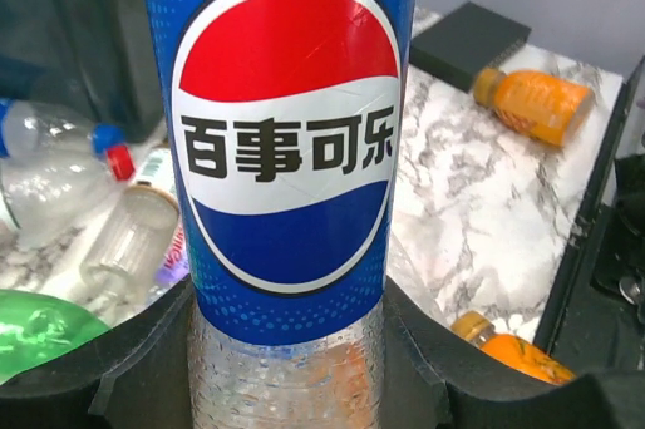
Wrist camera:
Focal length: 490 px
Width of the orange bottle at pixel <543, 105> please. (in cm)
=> ~6.5cm
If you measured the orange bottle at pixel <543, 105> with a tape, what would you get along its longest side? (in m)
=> ~0.122m
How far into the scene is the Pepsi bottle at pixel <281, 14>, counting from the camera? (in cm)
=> ~7.3cm
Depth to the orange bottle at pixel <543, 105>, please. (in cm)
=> ~50.7cm
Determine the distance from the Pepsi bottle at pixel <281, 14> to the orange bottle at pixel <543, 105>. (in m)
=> ~0.506m
